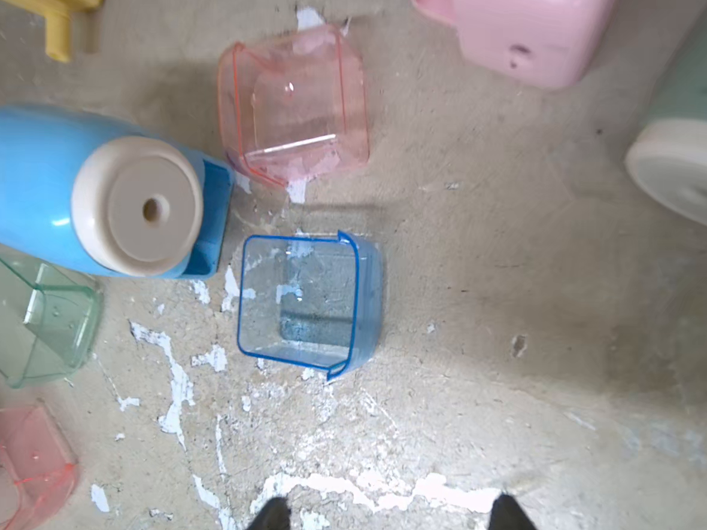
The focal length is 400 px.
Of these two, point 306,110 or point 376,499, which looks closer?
point 376,499

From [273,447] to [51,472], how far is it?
0.159 metres

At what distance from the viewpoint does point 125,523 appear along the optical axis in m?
0.239

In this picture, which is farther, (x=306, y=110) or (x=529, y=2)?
(x=306, y=110)

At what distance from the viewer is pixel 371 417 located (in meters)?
0.186

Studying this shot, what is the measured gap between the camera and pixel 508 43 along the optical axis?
0.465ft

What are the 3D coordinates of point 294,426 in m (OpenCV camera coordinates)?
(-0.029, 0.076, 0.201)

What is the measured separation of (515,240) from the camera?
16.6 centimetres

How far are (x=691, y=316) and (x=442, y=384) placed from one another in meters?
0.099

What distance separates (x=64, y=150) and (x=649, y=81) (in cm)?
21.2

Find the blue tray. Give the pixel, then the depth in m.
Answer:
(307, 305), 0.201 m

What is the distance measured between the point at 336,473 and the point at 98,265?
0.131 m

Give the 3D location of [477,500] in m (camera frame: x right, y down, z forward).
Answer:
(0.054, 0.096, 0.166)

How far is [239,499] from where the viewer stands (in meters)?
0.211

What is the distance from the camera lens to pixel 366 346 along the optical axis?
183mm

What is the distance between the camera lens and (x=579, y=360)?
15.4cm

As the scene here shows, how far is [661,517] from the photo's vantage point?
0.461ft

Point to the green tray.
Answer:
(33, 316)

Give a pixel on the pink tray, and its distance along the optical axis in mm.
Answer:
(293, 99), 209 mm

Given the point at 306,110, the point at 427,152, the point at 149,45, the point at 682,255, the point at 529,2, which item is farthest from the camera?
the point at 149,45
